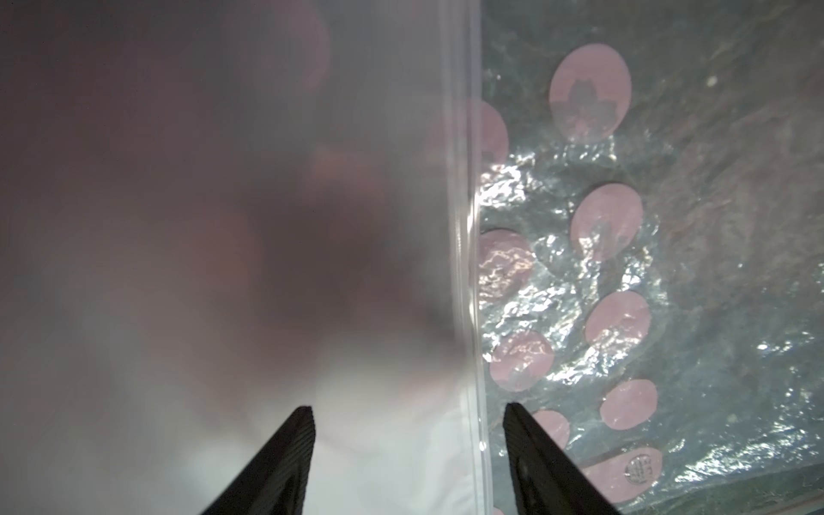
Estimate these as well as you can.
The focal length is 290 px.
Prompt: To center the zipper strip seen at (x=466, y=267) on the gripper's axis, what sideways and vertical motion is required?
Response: right 20 mm, then up 39 mm

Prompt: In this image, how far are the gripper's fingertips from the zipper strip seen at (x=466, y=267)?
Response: 51 mm

